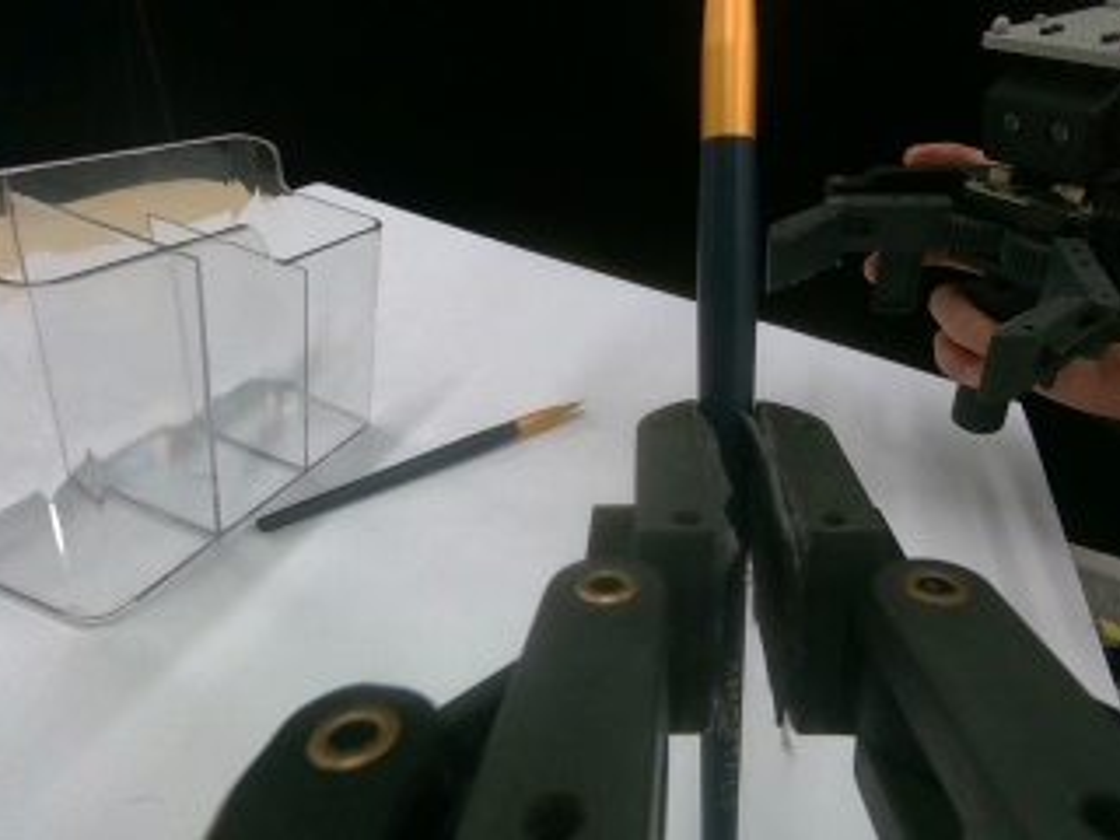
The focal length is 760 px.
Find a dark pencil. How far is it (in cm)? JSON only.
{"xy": [498, 435], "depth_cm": 31.2}
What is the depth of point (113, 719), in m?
0.183
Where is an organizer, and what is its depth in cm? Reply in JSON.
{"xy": [145, 288], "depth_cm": 17.7}
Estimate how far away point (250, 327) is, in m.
0.216
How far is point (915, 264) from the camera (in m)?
0.308
